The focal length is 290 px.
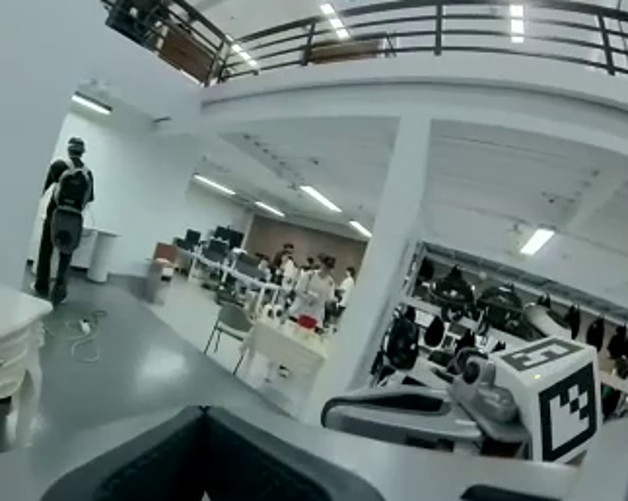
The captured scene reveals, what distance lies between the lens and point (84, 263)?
328.6 centimetres

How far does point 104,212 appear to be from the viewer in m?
3.488

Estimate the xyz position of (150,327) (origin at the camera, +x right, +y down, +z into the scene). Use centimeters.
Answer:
(-170.9, 84.8, 273.9)

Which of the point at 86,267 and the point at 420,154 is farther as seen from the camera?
the point at 86,267

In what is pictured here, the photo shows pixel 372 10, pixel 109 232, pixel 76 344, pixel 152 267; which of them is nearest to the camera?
pixel 76 344

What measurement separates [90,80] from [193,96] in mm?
1314

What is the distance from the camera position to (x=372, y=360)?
202.7 centimetres

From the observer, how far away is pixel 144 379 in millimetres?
1742

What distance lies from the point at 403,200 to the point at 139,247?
3.995 metres

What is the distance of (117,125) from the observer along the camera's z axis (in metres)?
3.386

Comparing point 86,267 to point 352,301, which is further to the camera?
point 86,267

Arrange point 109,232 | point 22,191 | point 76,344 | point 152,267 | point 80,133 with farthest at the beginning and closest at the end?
point 152,267
point 109,232
point 80,133
point 76,344
point 22,191

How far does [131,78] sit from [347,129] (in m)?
2.315

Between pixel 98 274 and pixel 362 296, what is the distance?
3.543 m

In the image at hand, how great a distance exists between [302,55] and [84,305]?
144.53 inches

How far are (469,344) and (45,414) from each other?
2.870 m

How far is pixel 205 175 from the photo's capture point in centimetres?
491.3

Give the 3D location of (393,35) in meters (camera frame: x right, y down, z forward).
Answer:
(0.843, -1.923, 2.465)

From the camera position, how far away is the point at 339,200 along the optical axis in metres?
5.094

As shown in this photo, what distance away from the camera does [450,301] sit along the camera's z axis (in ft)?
6.206

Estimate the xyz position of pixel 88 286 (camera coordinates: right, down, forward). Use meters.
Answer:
(-2.898, 0.479, 3.042)

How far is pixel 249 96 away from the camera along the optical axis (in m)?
2.869

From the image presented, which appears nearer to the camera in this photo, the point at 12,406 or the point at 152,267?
the point at 12,406
